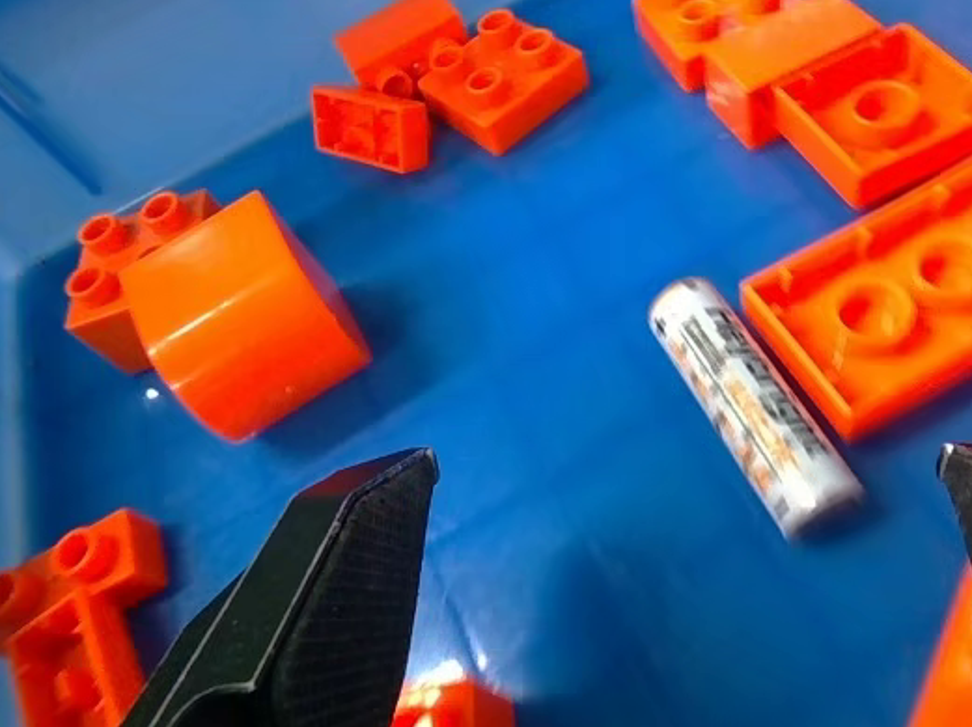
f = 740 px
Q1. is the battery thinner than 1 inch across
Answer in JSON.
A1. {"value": true}

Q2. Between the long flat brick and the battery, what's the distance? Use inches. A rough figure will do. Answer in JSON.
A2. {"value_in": 2}

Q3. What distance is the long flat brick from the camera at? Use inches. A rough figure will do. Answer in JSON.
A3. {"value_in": 5}

